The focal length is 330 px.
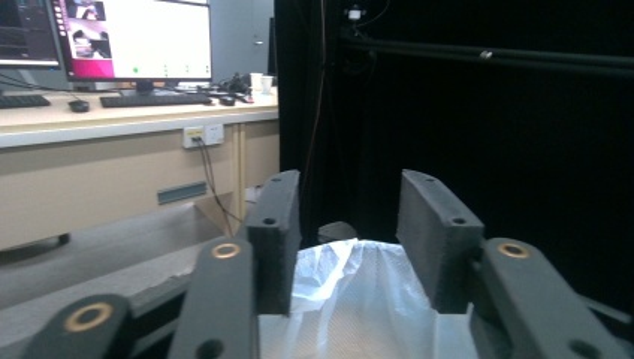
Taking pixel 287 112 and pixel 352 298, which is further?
pixel 287 112

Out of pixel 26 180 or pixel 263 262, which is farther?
pixel 26 180

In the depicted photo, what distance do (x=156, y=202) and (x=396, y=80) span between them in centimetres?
108.5

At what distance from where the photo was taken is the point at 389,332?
31.1 cm

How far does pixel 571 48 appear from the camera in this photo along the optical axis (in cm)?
77.0

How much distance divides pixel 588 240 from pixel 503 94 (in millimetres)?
439

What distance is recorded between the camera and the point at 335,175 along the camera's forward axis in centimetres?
145.4

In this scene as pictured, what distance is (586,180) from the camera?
2.660ft

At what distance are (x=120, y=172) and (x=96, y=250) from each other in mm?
633

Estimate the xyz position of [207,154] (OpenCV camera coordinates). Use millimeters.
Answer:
(-485, -110, 1424)

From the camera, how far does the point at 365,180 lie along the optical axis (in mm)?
1391

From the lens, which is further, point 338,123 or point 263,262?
point 338,123

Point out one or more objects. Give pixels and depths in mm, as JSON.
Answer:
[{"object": "desk", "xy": [112, 118], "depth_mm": 1162}, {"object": "bag", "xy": [359, 298], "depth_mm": 309}]

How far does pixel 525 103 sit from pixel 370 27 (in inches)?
24.38

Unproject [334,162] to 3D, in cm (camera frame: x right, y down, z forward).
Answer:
(7.3, -7.7, 143.1)

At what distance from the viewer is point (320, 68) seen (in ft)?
4.058

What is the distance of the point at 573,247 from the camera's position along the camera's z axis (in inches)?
33.89

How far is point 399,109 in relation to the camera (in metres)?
1.190
